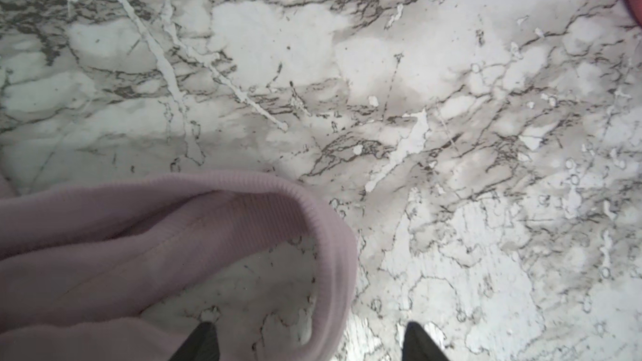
fingers -> the cloth seen at [36, 261]: lateral, vertical, depth?
Options: 8.9 cm right, 1.2 cm up, 2.0 cm forward | 8.9 cm left, 1.2 cm up, 2.0 cm forward
Answer:
8.9 cm left, 1.2 cm up, 2.0 cm forward
